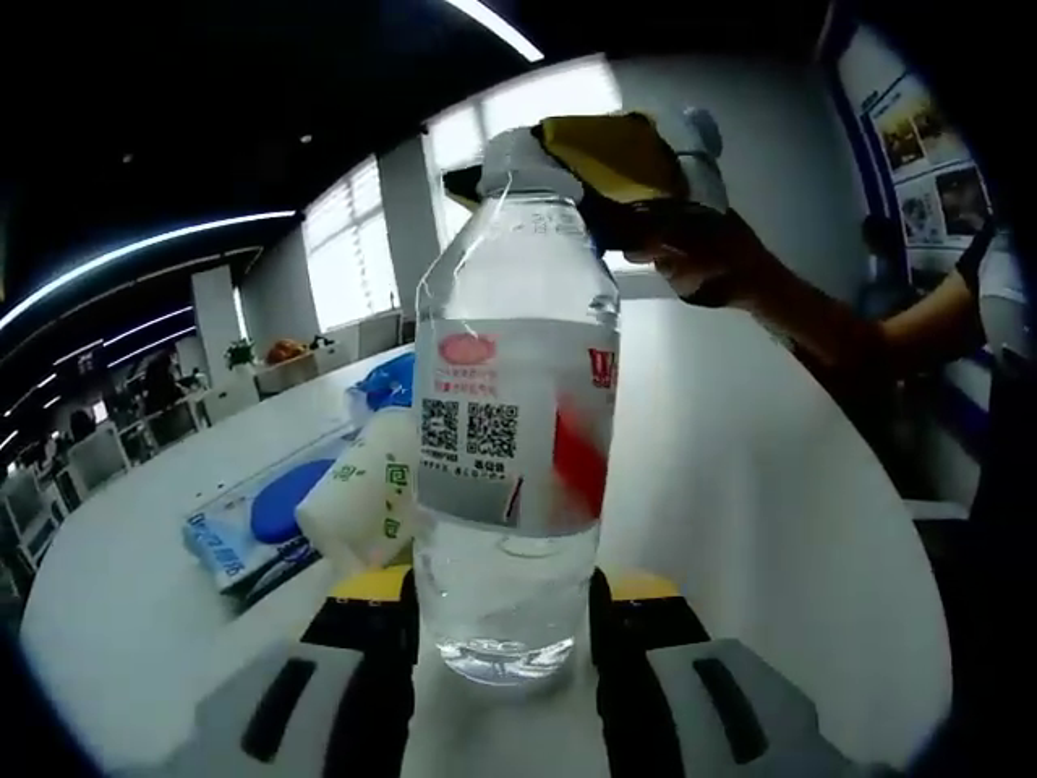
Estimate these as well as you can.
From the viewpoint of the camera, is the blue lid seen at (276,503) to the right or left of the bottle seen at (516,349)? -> left
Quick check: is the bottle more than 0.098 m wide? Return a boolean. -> false
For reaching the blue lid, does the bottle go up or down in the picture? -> down
